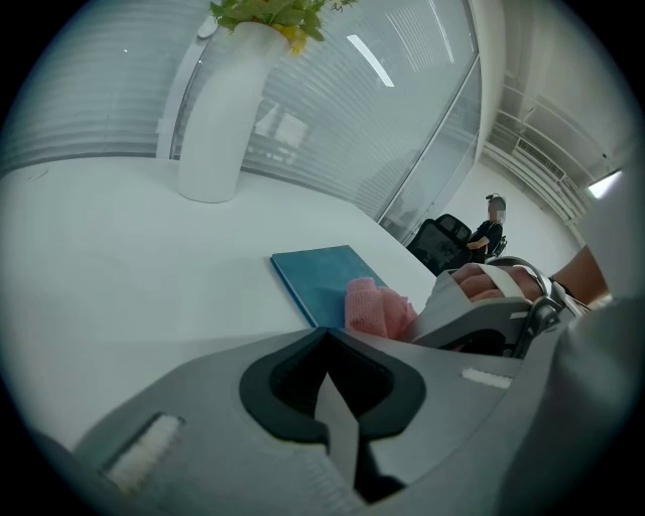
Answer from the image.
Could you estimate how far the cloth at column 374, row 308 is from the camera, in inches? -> I'd say 4.9in.
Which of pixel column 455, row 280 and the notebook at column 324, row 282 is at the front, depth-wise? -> Going with pixel column 455, row 280.
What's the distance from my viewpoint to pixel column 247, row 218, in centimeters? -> It's about 21.2cm away.
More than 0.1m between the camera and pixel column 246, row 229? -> Yes.
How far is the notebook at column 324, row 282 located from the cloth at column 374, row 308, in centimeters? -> Close to 6.8cm.
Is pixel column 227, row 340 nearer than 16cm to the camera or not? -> Yes.
